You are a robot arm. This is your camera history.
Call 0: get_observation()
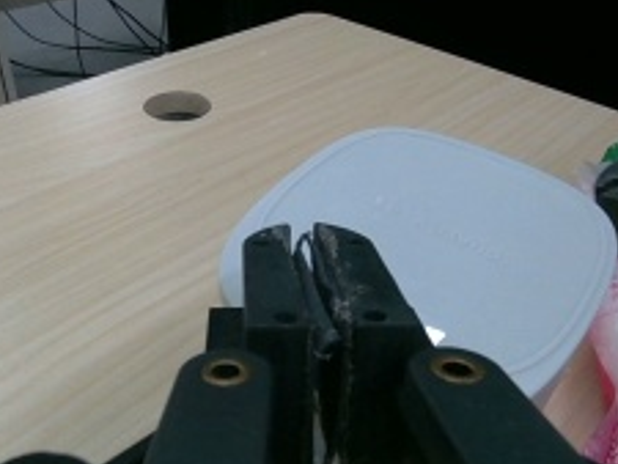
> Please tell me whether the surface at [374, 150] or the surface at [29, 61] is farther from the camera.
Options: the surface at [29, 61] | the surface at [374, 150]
the surface at [29, 61]
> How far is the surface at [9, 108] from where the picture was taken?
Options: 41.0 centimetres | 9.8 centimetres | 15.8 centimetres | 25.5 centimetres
41.0 centimetres
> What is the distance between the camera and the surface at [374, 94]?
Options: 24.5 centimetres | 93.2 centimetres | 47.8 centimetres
47.8 centimetres
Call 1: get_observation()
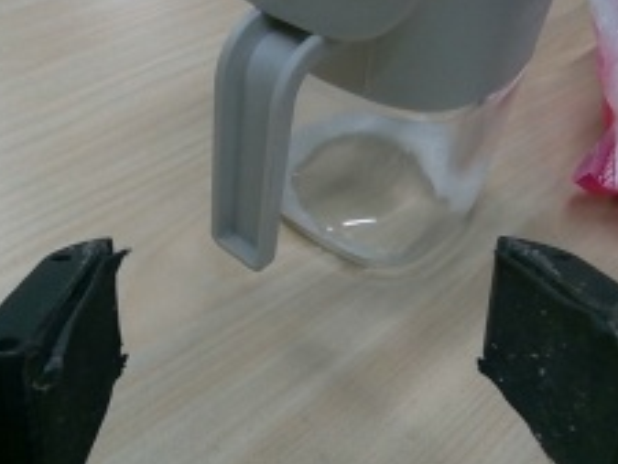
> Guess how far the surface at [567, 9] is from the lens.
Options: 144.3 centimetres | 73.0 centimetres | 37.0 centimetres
37.0 centimetres
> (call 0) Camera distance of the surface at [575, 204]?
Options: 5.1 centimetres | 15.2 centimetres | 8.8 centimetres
15.2 centimetres
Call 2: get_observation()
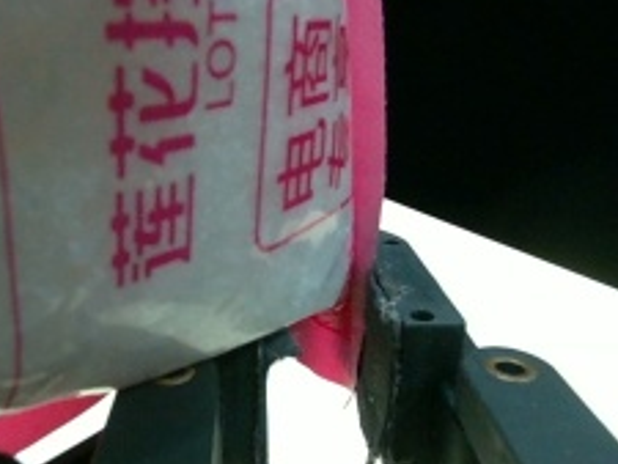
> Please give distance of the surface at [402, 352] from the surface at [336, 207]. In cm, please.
2.0 centimetres.
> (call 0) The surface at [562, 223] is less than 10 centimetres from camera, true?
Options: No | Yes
No
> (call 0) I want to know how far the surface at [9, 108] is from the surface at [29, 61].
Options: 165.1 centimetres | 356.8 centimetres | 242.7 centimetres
165.1 centimetres
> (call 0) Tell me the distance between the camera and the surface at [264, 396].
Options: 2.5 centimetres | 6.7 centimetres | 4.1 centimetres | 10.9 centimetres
6.7 centimetres
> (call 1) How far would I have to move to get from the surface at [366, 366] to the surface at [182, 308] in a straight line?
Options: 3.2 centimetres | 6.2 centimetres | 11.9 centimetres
6.2 centimetres
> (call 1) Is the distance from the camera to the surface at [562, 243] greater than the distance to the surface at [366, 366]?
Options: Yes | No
Yes
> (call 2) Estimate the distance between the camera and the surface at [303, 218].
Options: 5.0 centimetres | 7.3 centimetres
7.3 centimetres
